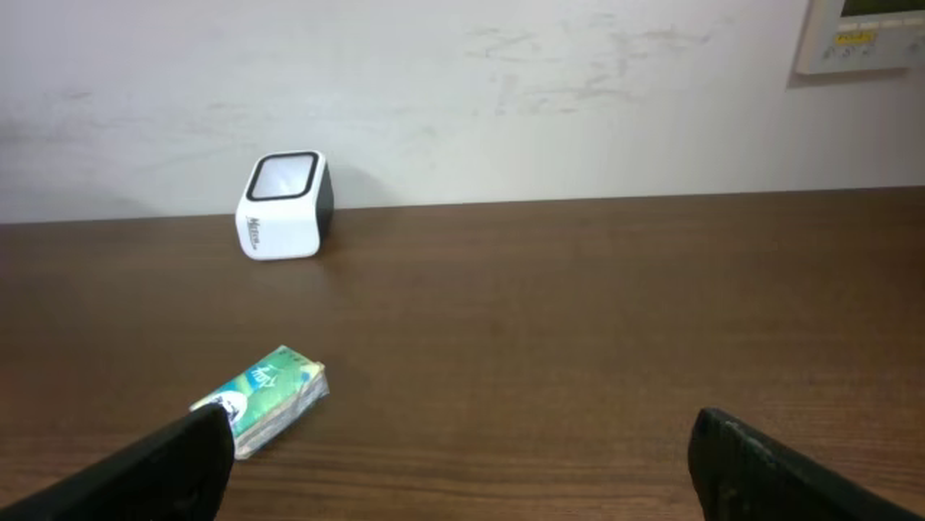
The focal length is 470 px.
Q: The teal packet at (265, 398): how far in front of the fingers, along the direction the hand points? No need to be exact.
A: 17 centimeters.
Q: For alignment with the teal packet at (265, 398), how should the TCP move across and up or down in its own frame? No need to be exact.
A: Left by 13 centimeters, then down by 14 centimeters.
